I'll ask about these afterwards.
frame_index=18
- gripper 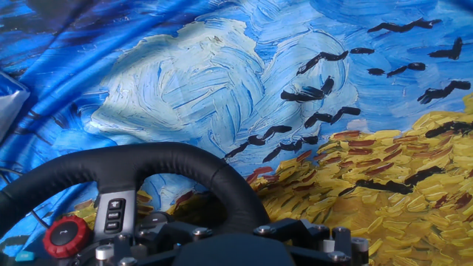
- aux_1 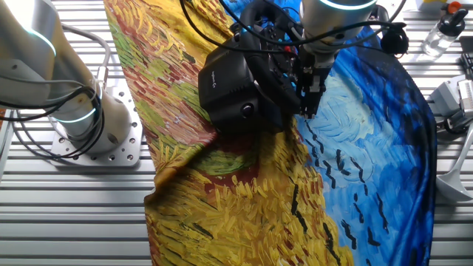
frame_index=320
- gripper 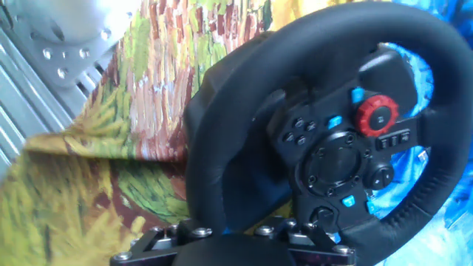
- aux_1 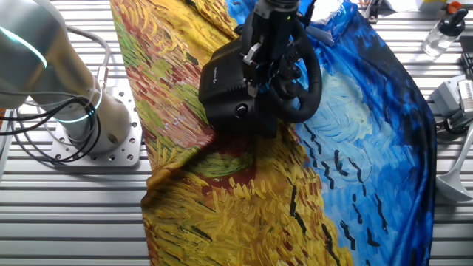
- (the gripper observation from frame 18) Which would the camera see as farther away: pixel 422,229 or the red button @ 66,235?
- pixel 422,229
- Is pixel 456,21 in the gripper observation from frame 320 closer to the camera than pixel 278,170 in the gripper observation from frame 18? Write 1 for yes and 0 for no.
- 0
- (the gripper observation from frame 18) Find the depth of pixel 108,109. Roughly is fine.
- 41 centimeters
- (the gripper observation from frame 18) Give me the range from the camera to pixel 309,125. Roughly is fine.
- 42 centimeters
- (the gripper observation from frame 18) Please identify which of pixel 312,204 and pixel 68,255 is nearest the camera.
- pixel 68,255
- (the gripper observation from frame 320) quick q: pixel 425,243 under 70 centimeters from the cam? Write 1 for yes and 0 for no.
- 1
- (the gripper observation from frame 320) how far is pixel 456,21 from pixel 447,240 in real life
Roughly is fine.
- 30 centimeters
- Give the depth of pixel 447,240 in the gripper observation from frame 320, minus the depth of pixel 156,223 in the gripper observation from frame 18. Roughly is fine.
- 15 centimeters
